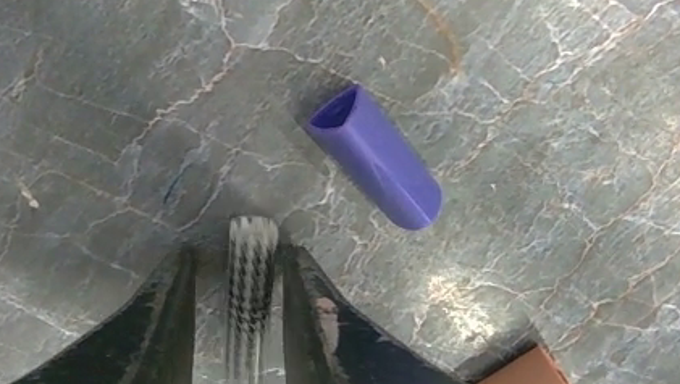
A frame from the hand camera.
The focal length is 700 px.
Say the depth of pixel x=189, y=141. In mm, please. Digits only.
134
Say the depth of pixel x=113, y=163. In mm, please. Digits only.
133
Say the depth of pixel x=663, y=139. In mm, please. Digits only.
156
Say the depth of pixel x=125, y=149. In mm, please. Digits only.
132
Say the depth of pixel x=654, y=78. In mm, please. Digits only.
148
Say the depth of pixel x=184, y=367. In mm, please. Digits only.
132
